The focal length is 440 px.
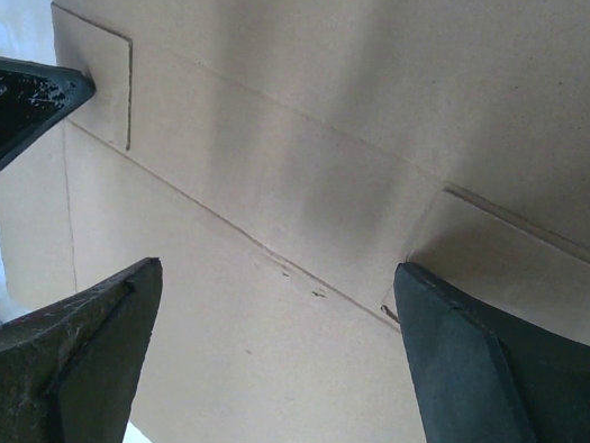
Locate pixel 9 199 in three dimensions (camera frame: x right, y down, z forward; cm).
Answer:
(-21.4, -1.6, 32.2)

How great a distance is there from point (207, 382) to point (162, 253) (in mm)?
84

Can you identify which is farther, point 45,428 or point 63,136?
point 63,136

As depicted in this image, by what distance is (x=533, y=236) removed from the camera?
0.415ft

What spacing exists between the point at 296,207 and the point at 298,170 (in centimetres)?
1.5

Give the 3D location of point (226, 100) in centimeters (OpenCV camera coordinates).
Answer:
(-2.7, -4.7, 17.0)

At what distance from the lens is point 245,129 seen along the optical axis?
170 millimetres

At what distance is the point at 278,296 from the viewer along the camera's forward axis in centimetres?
19.6

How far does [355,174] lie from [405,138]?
2.2 centimetres

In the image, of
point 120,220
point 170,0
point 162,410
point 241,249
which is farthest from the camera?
point 162,410

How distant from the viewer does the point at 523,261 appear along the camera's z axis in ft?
0.429

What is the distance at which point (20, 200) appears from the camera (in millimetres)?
310

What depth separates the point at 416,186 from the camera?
140mm

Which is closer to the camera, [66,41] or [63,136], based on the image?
[66,41]

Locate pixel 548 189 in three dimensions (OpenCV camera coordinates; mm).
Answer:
(69, -9, 120)

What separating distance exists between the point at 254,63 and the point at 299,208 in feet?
0.183

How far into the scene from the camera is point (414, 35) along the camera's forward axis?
0.123 metres

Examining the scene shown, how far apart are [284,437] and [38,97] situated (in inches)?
8.16

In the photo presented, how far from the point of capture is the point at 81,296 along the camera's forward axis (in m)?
0.107

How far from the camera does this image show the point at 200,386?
265 millimetres

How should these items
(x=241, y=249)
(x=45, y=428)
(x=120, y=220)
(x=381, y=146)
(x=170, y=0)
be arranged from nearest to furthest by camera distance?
(x=45, y=428), (x=381, y=146), (x=170, y=0), (x=241, y=249), (x=120, y=220)

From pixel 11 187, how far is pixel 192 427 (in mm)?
213
